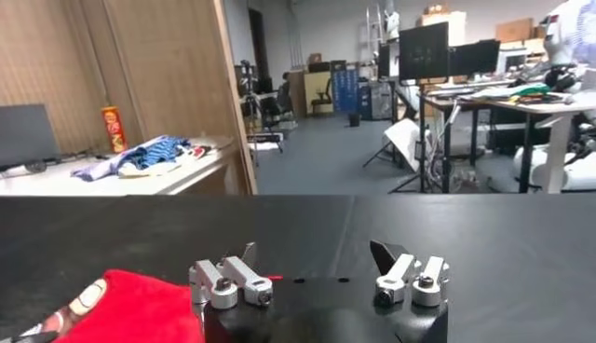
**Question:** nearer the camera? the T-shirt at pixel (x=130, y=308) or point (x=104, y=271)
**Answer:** It looks like the T-shirt at pixel (x=130, y=308) is nearer.

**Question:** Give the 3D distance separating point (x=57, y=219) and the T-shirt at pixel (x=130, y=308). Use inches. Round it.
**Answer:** I get 20 in.

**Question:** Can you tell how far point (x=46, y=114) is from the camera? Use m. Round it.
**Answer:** 1.33 m from the camera.

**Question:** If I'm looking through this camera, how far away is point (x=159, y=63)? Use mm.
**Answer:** That's 1447 mm.

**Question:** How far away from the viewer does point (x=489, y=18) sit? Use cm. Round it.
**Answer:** Approximately 610 cm.

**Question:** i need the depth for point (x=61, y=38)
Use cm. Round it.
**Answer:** It's 167 cm away.

